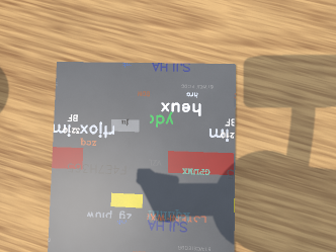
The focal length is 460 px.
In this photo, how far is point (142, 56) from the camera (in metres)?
0.377

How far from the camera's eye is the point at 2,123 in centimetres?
37.2

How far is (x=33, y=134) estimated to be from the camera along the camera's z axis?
0.371 meters

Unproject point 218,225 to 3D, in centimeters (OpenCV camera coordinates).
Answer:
(3.6, 7.4, 35.7)

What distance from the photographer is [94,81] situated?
1.190ft

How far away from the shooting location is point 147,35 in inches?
14.91

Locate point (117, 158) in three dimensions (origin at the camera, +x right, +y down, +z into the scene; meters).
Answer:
(-0.040, 0.025, 0.359)

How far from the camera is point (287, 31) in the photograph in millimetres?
381

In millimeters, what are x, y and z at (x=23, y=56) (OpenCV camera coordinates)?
(-120, -58, 376)

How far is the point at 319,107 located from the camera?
0.377 meters

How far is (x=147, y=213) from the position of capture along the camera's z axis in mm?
357

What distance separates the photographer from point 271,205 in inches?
14.62
